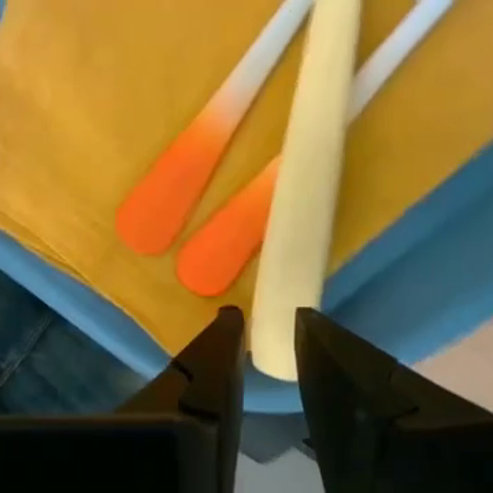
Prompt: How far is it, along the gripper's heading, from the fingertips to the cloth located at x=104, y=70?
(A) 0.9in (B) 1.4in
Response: (B) 1.4in

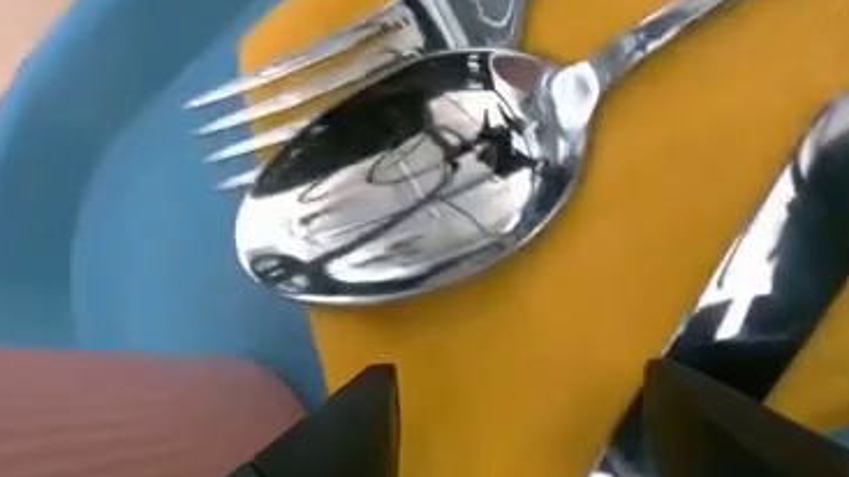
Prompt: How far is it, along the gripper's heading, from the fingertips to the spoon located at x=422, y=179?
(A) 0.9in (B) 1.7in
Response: (A) 0.9in

